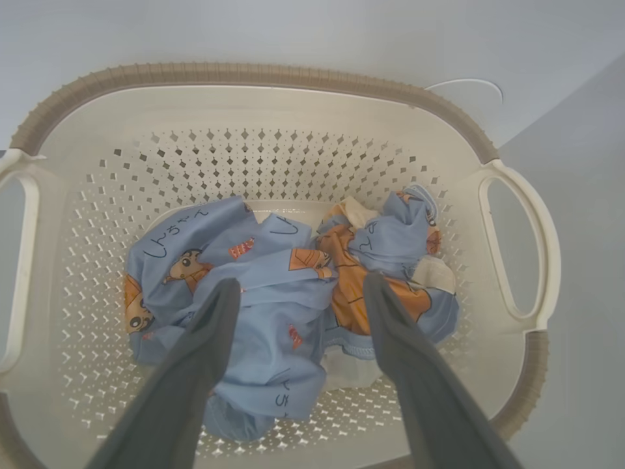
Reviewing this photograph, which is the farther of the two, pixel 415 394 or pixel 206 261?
pixel 206 261

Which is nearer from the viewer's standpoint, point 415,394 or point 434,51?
point 415,394

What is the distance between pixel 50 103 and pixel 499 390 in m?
0.293

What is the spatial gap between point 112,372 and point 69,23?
0.678ft

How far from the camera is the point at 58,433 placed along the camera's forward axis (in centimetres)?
14.2

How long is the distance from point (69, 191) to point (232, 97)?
11.4cm

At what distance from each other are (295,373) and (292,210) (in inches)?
6.56

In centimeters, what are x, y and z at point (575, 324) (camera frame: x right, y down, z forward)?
(29.3, 10.0, 34.5)

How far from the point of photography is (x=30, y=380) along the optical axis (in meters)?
0.145

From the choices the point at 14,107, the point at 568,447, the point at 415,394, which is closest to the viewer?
the point at 415,394

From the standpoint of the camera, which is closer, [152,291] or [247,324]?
[247,324]

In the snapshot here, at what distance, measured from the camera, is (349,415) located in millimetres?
202

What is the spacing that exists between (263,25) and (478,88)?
17.0 centimetres

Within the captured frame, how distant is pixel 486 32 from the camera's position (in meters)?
0.203

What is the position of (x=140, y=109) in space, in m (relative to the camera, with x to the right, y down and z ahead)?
(-0.106, -0.077, 0.198)

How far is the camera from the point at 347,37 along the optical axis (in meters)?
0.198

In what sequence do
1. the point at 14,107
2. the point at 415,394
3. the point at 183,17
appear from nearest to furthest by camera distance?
the point at 415,394
the point at 183,17
the point at 14,107

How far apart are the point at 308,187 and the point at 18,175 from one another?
0.662 ft

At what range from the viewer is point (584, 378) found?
1.068 feet

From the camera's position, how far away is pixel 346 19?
7.34 inches

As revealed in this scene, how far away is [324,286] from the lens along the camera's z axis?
0.708 feet

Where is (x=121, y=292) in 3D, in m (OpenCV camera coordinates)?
(-0.148, 0.046, 0.243)

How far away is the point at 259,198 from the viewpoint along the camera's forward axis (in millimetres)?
305
